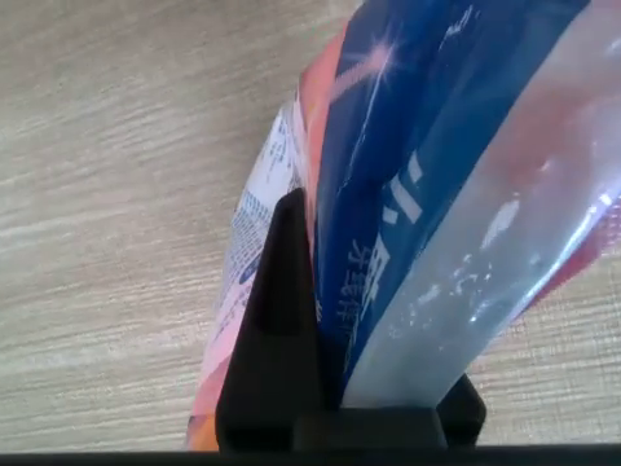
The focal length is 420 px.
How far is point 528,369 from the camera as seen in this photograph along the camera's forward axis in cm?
22.8

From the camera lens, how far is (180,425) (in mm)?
247

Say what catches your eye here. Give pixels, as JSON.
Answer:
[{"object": "pouch", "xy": [450, 194]}]

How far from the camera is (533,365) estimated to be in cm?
22.7

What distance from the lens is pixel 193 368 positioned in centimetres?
24.1

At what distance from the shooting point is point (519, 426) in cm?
23.1
